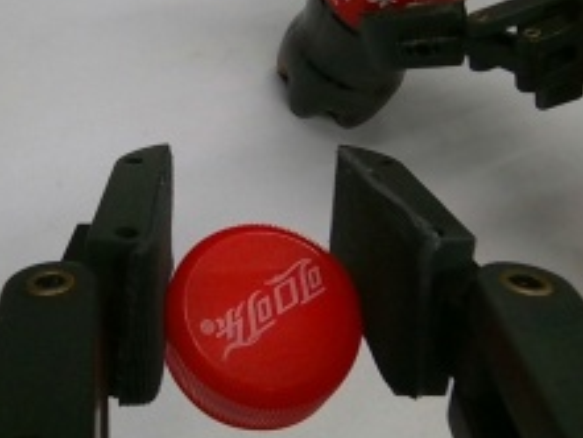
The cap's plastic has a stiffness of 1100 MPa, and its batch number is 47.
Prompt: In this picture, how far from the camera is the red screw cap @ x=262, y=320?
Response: Approx. 90 millimeters.

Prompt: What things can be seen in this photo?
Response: There is a red bottle cap between two black gripper jaws, with part of a dark bottle and another black gripper behind it on a white surface.

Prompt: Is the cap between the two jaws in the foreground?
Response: Yes, it is.

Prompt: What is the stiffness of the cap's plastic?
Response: 1100 MPa

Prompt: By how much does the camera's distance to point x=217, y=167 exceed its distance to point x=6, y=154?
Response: Approx. 37 millimeters.

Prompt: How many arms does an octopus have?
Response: Eight arms

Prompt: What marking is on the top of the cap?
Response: It has white Chinese-style lettering printed on it.

